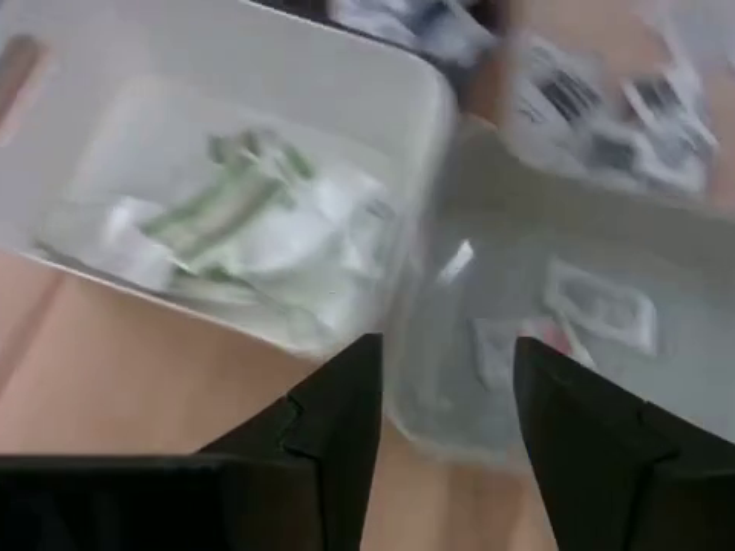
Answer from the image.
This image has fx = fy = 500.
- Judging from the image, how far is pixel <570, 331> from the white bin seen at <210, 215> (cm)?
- 20.0 cm
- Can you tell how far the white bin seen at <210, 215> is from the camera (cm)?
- 26.3 cm
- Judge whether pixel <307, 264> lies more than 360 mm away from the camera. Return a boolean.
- false
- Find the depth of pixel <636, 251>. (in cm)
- 27.4 cm
